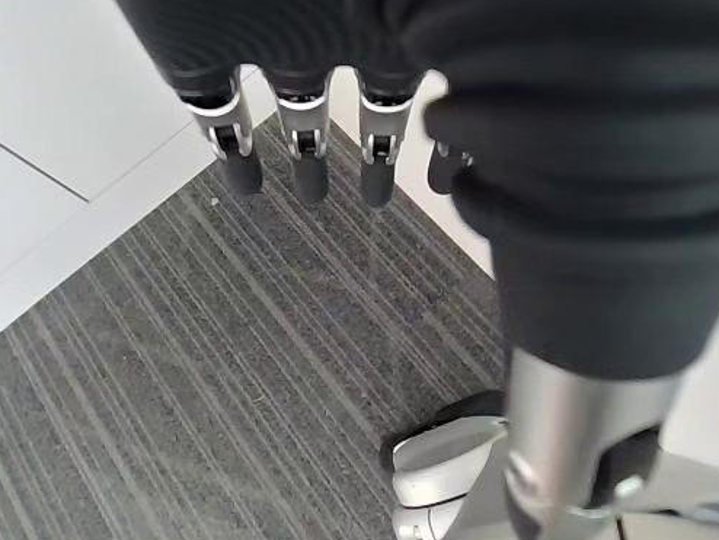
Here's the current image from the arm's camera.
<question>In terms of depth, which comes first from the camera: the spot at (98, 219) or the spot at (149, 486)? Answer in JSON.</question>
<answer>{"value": "spot at (149, 486)"}</answer>
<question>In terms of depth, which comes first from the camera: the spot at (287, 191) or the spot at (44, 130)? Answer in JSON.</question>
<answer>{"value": "spot at (44, 130)"}</answer>
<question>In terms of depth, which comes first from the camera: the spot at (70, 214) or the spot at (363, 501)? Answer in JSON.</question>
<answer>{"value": "spot at (363, 501)"}</answer>
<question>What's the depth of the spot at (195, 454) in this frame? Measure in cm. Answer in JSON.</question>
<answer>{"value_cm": 63.1}</answer>
